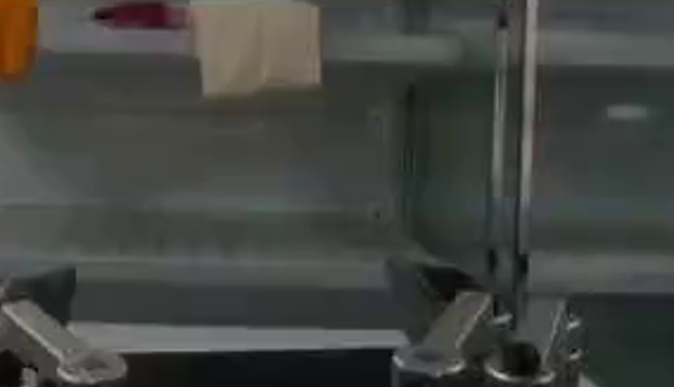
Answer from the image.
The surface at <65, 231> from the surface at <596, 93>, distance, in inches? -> approx 42.2 in
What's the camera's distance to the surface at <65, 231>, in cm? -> Close to 136.0 cm.
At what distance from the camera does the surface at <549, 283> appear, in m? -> About 1.299 m.
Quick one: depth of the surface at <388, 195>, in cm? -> Approximately 165.3 cm.
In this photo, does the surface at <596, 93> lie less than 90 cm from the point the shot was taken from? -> No.
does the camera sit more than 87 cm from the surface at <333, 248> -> Yes.
